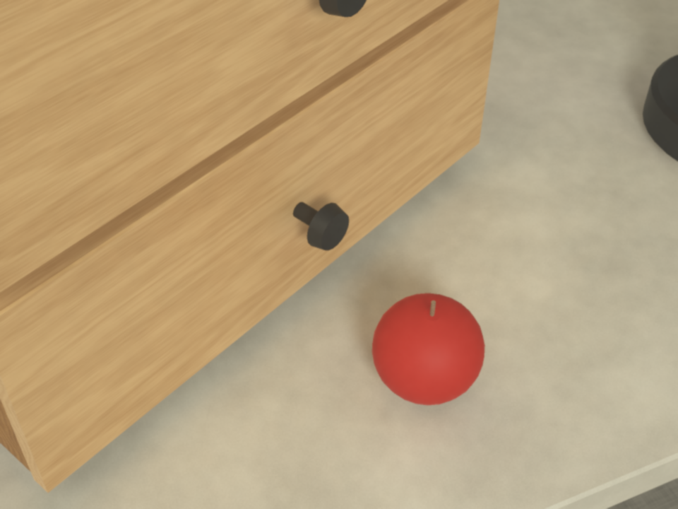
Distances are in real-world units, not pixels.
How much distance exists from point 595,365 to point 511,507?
0.114m

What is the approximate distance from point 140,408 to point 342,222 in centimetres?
15.1

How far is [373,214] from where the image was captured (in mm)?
615

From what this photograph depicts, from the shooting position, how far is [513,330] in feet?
1.933

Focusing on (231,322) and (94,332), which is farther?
(231,322)

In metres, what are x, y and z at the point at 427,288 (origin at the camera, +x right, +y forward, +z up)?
(0.058, 0.614, -0.022)

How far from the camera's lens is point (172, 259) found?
471 mm

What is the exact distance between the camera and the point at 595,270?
62.6 centimetres

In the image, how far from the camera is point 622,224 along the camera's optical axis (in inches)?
25.90

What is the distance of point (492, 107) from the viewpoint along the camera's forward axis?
753mm

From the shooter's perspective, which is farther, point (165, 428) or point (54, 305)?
point (165, 428)

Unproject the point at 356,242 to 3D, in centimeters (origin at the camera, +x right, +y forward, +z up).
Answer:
(1.1, 61.5, 0.8)

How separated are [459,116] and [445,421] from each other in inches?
8.53

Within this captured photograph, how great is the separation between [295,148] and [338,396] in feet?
0.490

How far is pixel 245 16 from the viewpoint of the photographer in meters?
0.409

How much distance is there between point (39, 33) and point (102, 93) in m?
0.041

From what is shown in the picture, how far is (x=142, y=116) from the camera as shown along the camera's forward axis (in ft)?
1.279

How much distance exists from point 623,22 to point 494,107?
18.2 centimetres

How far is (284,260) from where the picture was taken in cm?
55.6

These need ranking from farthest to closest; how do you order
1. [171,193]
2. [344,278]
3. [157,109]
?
[344,278] → [171,193] → [157,109]

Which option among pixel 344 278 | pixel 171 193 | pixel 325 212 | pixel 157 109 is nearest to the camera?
pixel 157 109

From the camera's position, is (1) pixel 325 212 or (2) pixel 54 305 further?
(1) pixel 325 212

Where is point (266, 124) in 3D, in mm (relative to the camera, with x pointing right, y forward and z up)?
(-38, 489, 68)
